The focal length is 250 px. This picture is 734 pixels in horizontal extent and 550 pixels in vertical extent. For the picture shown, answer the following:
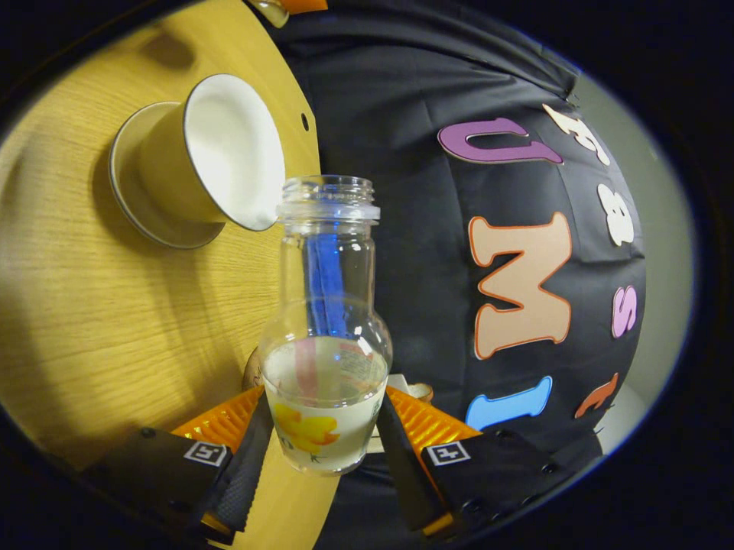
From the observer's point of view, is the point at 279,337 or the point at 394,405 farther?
the point at 394,405

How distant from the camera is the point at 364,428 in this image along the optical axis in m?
0.103

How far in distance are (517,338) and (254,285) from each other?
24.58 inches

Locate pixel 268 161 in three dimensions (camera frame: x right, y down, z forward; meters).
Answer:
(-0.064, -0.089, 0.141)

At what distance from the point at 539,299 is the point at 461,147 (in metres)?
0.513

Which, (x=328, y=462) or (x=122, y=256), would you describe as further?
(x=328, y=462)

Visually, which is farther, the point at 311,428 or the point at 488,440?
the point at 311,428

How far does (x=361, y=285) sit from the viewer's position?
96 millimetres

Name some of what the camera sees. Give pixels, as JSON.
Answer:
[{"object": "open cream ceramic teacup", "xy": [204, 156]}]

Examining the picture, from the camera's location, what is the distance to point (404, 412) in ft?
0.350

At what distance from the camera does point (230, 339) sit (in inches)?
6.39

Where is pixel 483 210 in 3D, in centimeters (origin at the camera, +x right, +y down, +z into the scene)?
(31.0, -18.9, 56.8)

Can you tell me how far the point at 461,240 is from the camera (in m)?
0.571

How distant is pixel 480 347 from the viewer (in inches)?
21.61

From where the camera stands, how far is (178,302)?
115mm

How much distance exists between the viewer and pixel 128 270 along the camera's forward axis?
7.9 centimetres

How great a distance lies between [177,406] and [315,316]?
110mm

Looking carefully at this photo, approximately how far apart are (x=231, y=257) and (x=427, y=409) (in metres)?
0.194
